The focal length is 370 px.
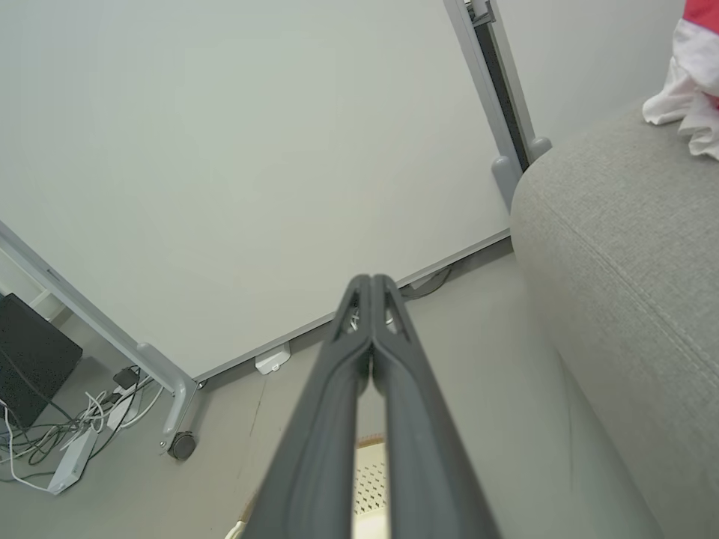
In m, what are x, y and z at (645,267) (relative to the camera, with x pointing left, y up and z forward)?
(-0.199, 0.001, 0.245)

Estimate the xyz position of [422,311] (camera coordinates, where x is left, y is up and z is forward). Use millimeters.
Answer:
(-147, -101, 867)

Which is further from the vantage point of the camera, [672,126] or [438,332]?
[438,332]

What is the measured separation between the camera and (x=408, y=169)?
72.7cm

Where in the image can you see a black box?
(1, 360)

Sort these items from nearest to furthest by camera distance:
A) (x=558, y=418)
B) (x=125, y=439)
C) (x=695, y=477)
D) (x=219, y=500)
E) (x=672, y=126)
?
(x=695, y=477) < (x=672, y=126) < (x=558, y=418) < (x=219, y=500) < (x=125, y=439)

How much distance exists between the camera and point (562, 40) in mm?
607

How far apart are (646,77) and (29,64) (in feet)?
3.589

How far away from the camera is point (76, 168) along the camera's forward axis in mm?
708

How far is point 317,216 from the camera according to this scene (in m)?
0.776

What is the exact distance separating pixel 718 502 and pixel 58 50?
3.113 ft

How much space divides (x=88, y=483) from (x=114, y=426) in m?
0.184

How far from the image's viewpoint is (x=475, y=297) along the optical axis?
0.814 metres

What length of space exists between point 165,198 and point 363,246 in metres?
0.415

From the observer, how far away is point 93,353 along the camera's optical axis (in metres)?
1.906

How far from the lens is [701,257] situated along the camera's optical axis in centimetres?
21.7

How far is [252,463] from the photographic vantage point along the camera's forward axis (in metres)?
0.784

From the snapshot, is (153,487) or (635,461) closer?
(635,461)
